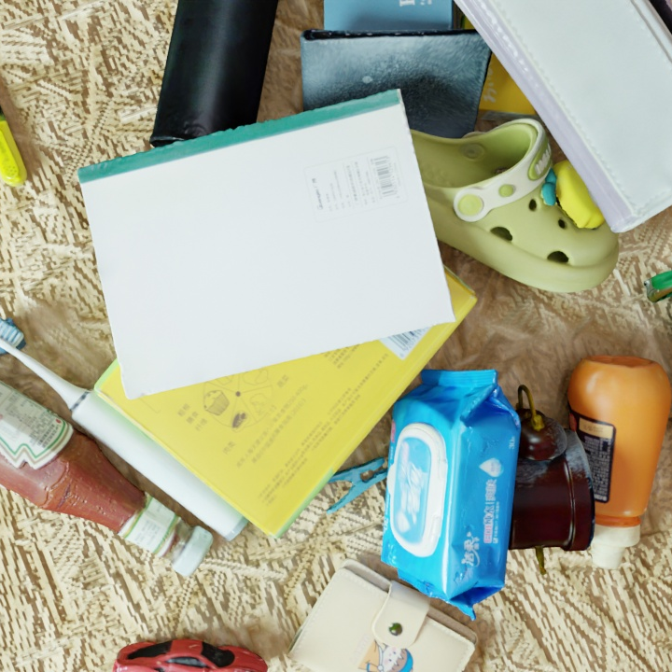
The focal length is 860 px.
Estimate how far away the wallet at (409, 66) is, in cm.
56.5
